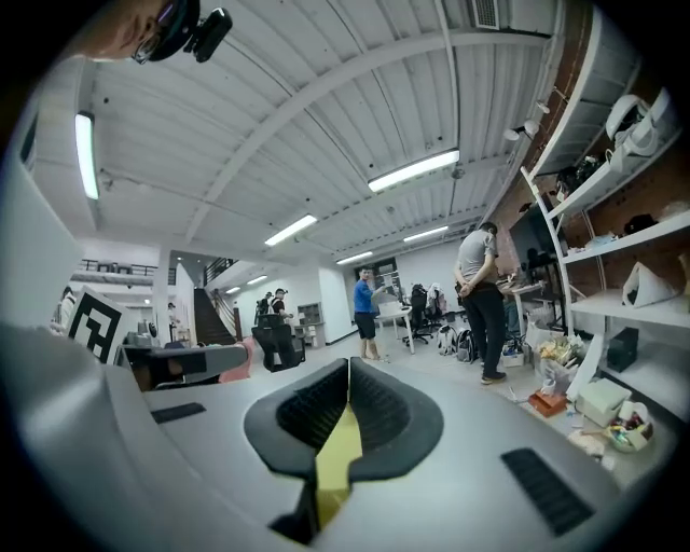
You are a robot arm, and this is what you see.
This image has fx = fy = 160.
| the spot at pixel (373, 217) to the spot at pixel (234, 284) straight line (m) | 5.54 |
| the spot at pixel (349, 204) range from camera (m) | 3.09 |
| the spot at pixel (246, 277) depth (from camera) (m) | 5.35 |
| lens-to-spot at pixel (290, 130) distance (m) | 1.43 |
| more remote of the spot at pixel (265, 339) and the spot at pixel (335, 262) | spot at pixel (335, 262) |
| the spot at pixel (234, 284) depth from viewpoint (m) | 5.50 |
| the spot at pixel (373, 217) camera depth (m) | 3.71 |
| real distance the spot at pixel (290, 130) to the spot at pixel (349, 204) (m) | 1.81 |
